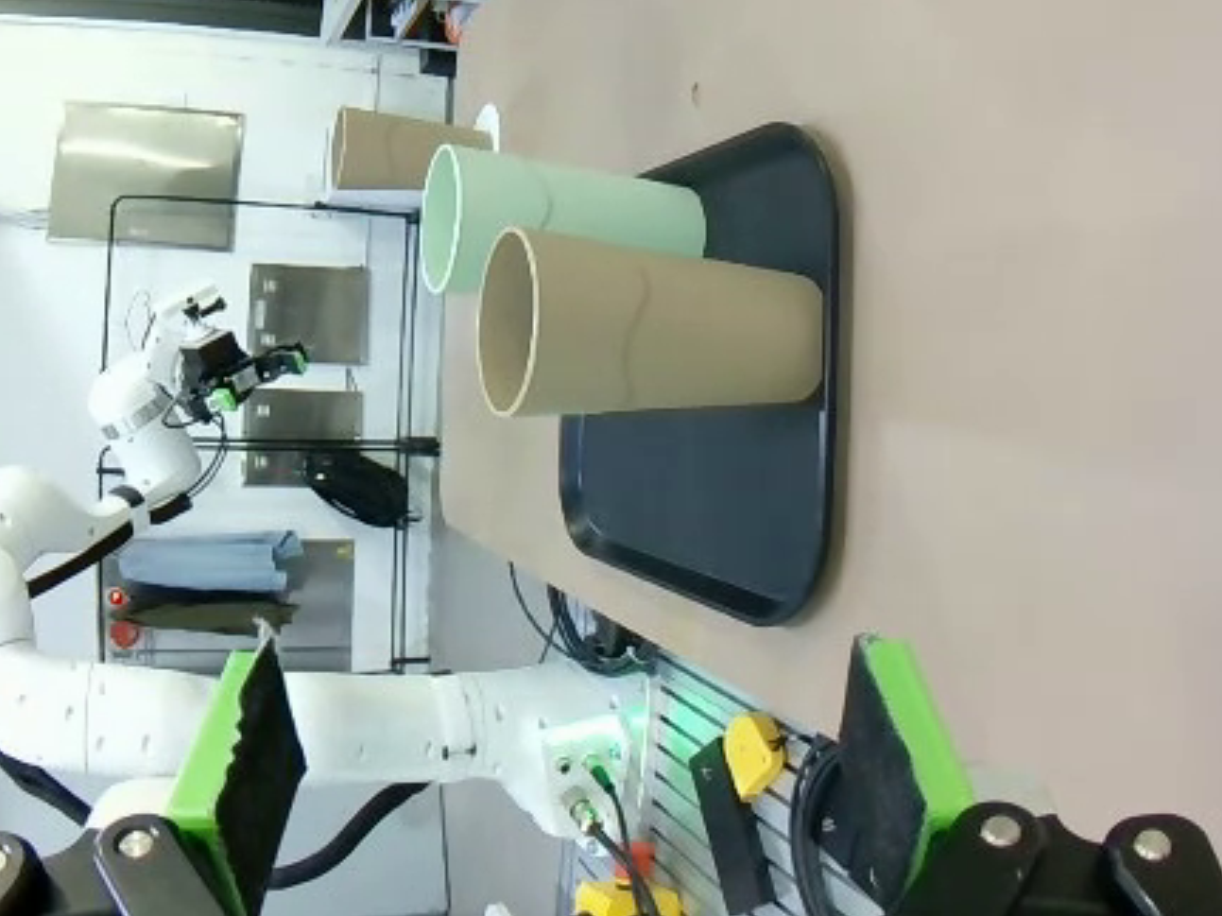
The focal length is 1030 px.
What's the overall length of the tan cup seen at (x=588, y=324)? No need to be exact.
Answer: 7 inches
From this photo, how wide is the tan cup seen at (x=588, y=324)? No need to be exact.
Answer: 3 inches
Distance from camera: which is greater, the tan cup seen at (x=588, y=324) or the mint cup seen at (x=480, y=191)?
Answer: the mint cup
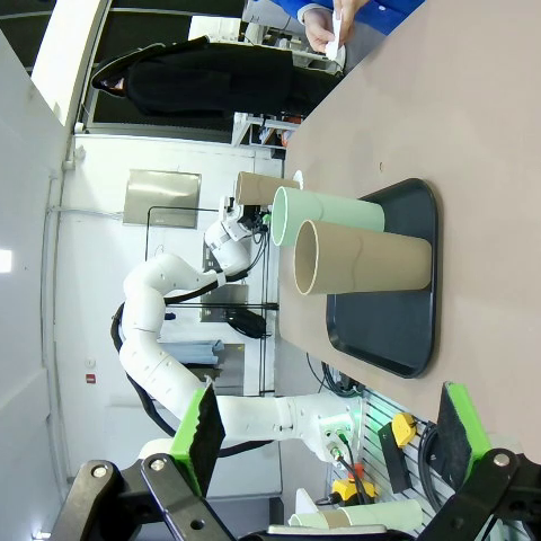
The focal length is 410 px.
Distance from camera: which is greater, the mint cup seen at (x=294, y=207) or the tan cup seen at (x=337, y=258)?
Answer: the mint cup
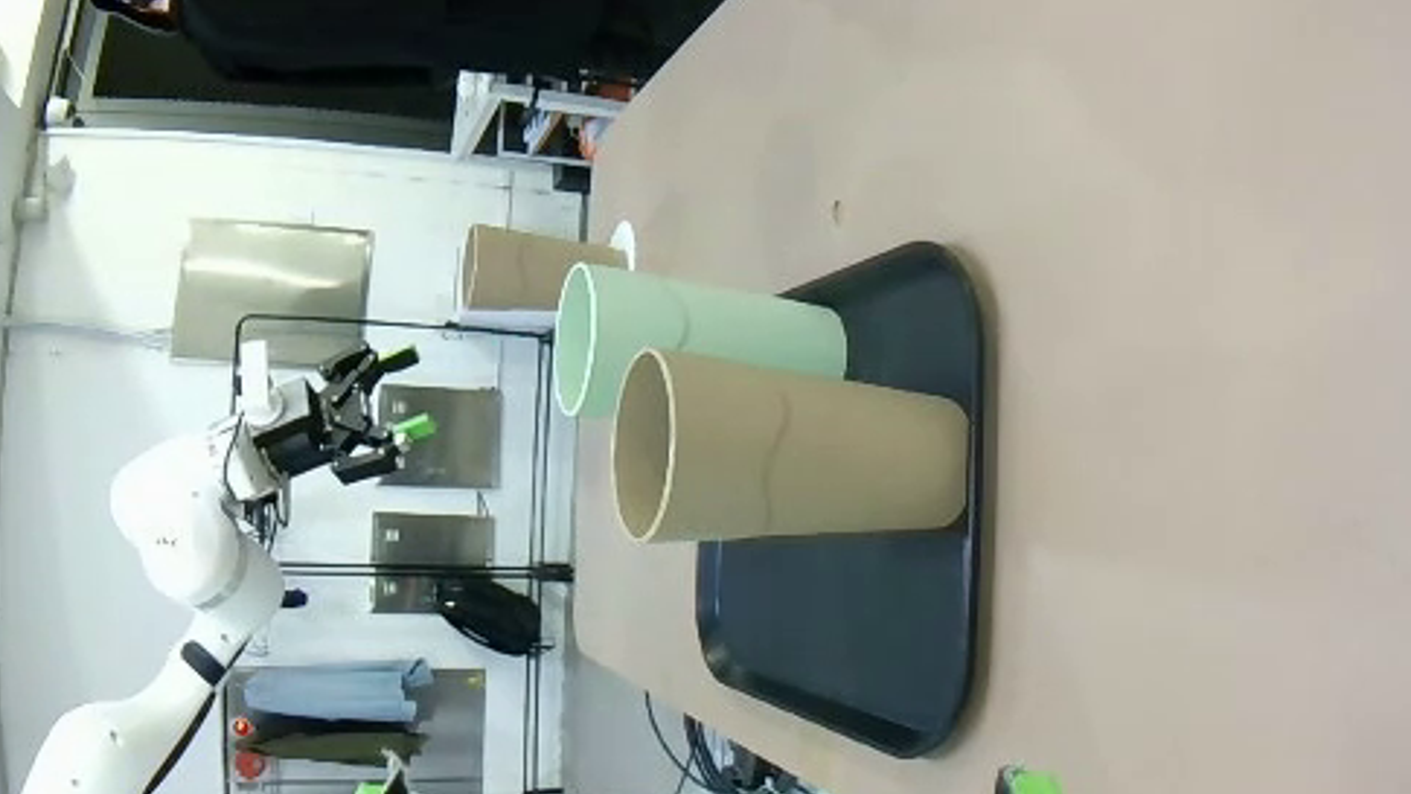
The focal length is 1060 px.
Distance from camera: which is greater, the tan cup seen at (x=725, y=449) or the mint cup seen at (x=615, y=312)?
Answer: the mint cup
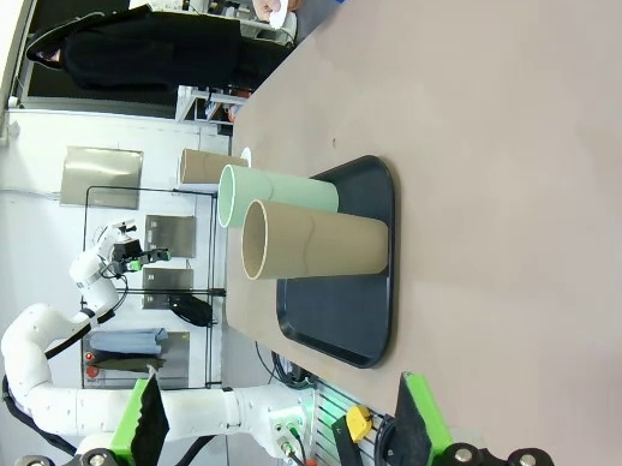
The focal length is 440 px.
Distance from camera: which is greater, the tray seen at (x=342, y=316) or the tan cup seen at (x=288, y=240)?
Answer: the tray
